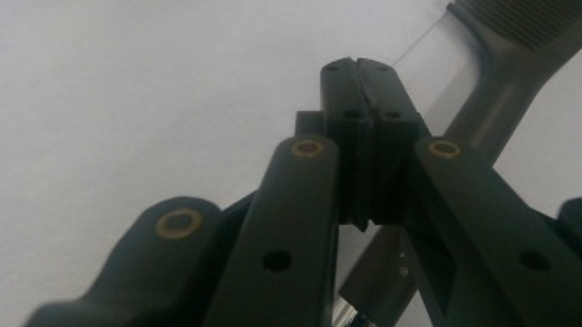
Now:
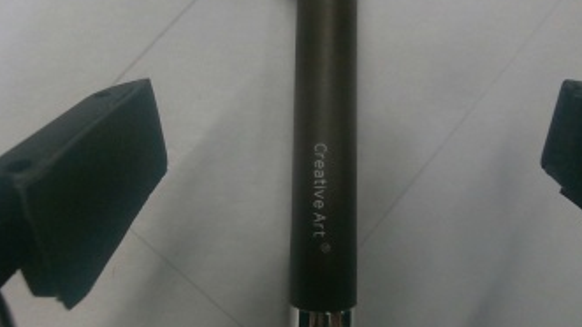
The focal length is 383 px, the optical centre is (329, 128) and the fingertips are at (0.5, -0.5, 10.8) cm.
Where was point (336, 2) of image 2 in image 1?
[512, 96]
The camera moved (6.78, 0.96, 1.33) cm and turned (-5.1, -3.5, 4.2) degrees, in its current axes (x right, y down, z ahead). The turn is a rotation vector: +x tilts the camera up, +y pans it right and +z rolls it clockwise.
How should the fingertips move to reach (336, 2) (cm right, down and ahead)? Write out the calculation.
Match in image 1: (512, 96)
Lens distortion: small
Corrected for the turn = (512, 96) rotated by (5.1, 3.5, -4.2) degrees = (540, 45)
Parallax in x = 540 - 336 = 204 px
Pixels from centre = 540 - 329 = 211 px
Depth = (focal length * move right - pixels from centre * move ahead) / parallax = (383 * 6.78 - 211 * 1.33) / 204 = (2596.74 - 280.63) / 204 = 2316.11 / 204 = 11.4 cm
Right of the camera = (x - centre x) * depth / focal length = (336 - 329) * 11.4 / 383 = 0.2 cm
Down from the camera = (y - centre y) * depth / focal length = (2 - 128) * 11.4 / 383 = -3.8 cm
From the fingertips = (right, down, depth) - fingertips = (0.2, -3.8, 11.4) - (0.5, -0.5, 10.8) = (-0.3, -3.3, 0.6) cm
Between the fingers? no
